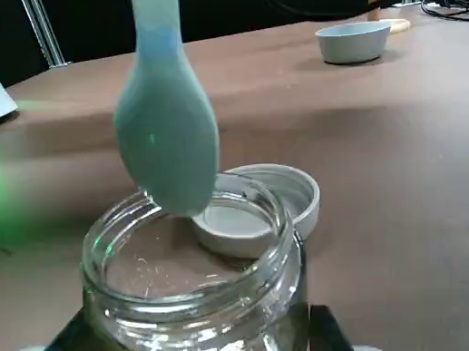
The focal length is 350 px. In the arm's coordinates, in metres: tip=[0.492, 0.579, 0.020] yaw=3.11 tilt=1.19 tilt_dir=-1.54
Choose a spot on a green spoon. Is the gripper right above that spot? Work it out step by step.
Green spoon: pixel (165, 121)
Where the gripper would land: (216, 336)
Error right in the picture ≈ -0.006 m
Error up in the picture ≈ 0.035 m
Picture right, in the arm's axes = (cos(yaw), sin(yaw)) = (cos(3.11), sin(3.11)) = (-1.000, 0.032)
Picture up, in the arm's axes = (-sin(yaw), cos(yaw)) = (-0.032, -1.000)
Move = error right × picture right + error up × picture up = -0.006 × (-1.000, 0.032) + 0.035 × (-0.032, -1.000) = (0.005, -0.035) m
Goal = tip + move = (0.492, 0.579) + (0.005, -0.035) = (0.497, 0.544) m
Distance to move = √(0.005² + (-0.035)²) = 0.035 m
Lined up (within 0.02 m)? 0.035 ≥ 0.02, so no
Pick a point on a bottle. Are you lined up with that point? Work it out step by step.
Bottle: pixel (193, 302)
Where the gripper would land: (216, 336)
Error right in the picture ≈ 0.003 m
Error up in the picture ≈ -0.030 m (measured parallel to the ground, though from here the point appears above the landing spot)
Picture right, in the arm's axes = (cos(yaw), sin(yaw)) = (cos(3.11), sin(3.11)) = (-1.000, 0.032)
Picture up, in the arm's axes = (-sin(yaw), cos(yaw)) = (-0.032, -1.000)
Move = error right × picture right + error up × picture up = 0.003 × (-1.000, 0.032) + (-0.030) × (-0.032, -1.000) = (-0.002, 0.030) m
Goal = tip + move = (0.492, 0.579) + (-0.002, 0.030) = (0.490, 0.609) m
Distance to move = √((-0.002)² + 0.030²) = 0.030 m
Lined up (within 0.02 m)? 0.030 ≥ 0.02, so no
